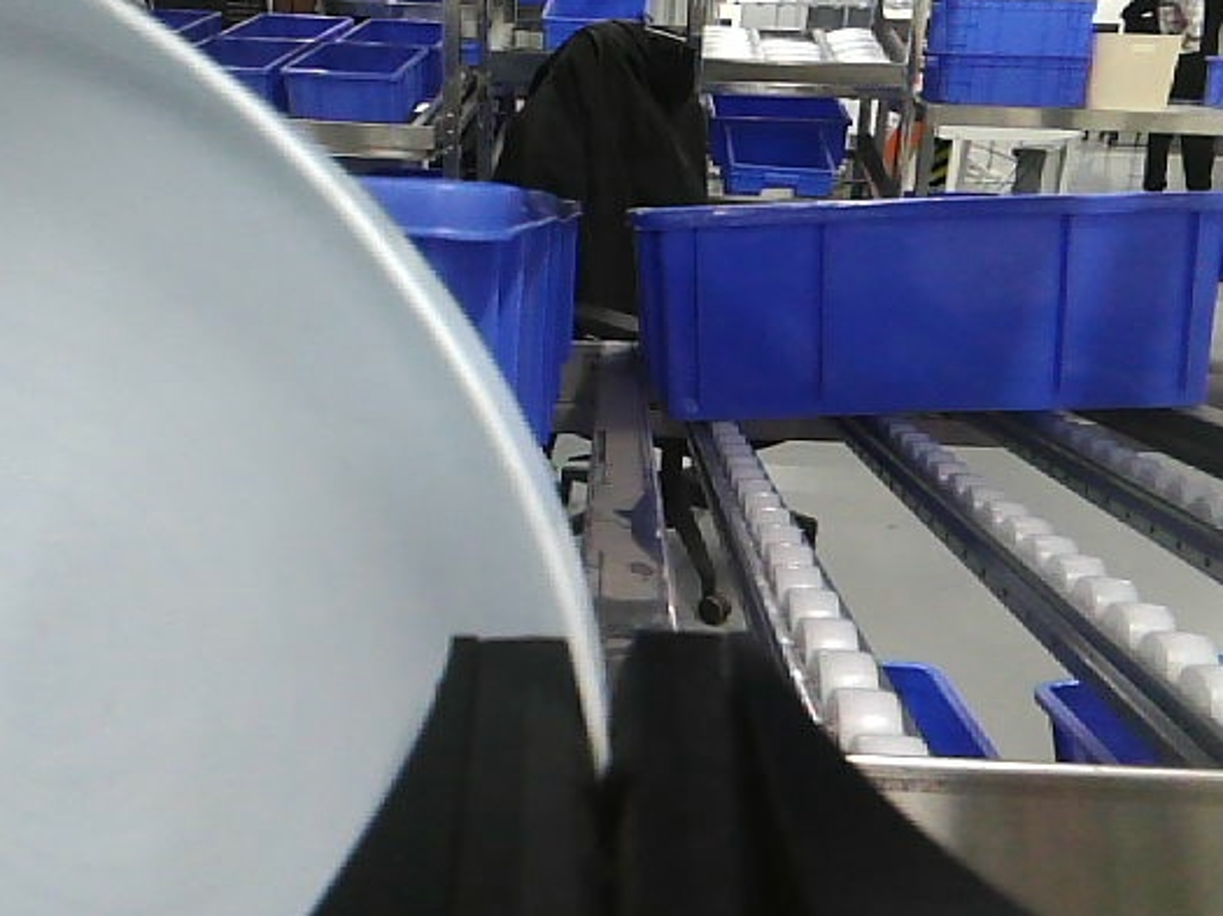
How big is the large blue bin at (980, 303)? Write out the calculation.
Actual span: about 43.4 cm
Opposite edges: (644, 314), (1215, 297)
Span in the image = sqrt((1215 - 644)^2 + (314 - 297)^2) = 571 px
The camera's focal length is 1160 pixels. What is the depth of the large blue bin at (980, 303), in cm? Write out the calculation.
Distance = focal length * actual span / span in the image = 1160 * 43.4 / 571 = 88.2 cm
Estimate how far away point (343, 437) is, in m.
0.138
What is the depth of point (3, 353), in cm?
15.1
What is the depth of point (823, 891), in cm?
7.3
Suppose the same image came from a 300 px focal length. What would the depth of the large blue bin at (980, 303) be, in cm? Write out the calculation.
Distance = focal length * actual span / span in the image = 300 * 43.4 / 571 = 22.8 cm
